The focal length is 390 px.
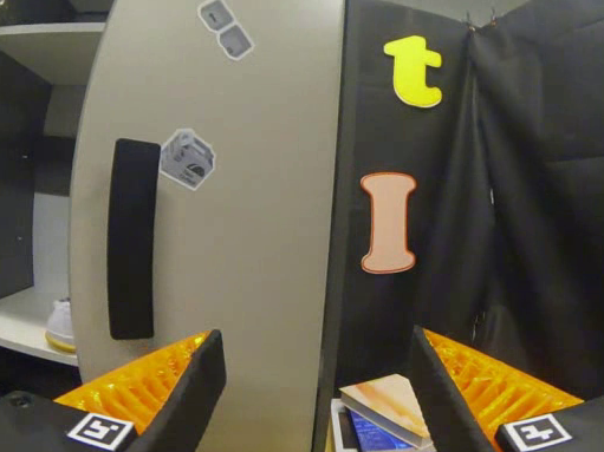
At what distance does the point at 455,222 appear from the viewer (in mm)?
1075

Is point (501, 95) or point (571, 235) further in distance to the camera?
point (501, 95)

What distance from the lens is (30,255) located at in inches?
22.78

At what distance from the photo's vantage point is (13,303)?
478 millimetres

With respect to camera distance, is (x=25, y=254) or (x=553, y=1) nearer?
(x=25, y=254)

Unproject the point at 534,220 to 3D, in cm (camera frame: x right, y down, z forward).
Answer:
(61.5, 0.1, 86.5)

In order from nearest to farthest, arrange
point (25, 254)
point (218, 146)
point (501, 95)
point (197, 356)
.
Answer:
point (197, 356), point (218, 146), point (25, 254), point (501, 95)

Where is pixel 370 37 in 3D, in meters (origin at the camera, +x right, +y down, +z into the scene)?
(0.207, -0.649, 0.998)

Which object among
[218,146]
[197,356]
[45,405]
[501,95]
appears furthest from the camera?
[501,95]

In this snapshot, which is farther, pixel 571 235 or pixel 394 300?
pixel 394 300

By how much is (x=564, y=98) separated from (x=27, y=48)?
112.2 cm

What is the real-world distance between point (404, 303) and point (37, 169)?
1002mm

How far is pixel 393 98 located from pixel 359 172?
282 millimetres

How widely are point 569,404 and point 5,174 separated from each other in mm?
692

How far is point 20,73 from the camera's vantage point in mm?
436

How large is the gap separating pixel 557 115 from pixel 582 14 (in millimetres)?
330

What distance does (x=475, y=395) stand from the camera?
0.097 metres

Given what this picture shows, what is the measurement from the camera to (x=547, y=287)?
0.819 meters

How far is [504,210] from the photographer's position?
98.5 centimetres

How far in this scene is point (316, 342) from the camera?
40.0cm

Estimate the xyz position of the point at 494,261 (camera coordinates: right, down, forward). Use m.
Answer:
(0.581, 0.138, 1.037)

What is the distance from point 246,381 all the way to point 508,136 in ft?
3.257

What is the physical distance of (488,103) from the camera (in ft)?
3.347
